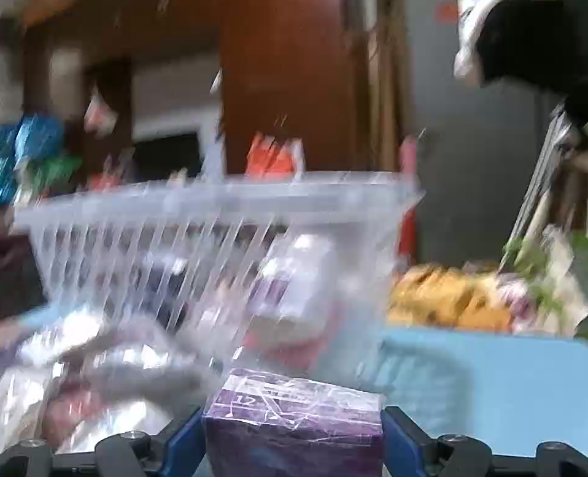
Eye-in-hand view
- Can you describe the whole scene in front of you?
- I'm looking across a blue surface at a white slatted plastic basket with packaged items in and around it. A purple packaged item is close to me between dark gripper fingers, shiny plastic-wrapped things are piled on the left, and a blurry yellowish pile is on the right. Behind are brown wooden panels and a grey wall.
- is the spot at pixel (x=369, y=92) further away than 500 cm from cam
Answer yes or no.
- no
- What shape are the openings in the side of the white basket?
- Long, narrow upright slots
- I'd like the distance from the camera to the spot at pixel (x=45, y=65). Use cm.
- 314 cm
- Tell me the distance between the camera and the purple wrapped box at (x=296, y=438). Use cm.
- 12 cm
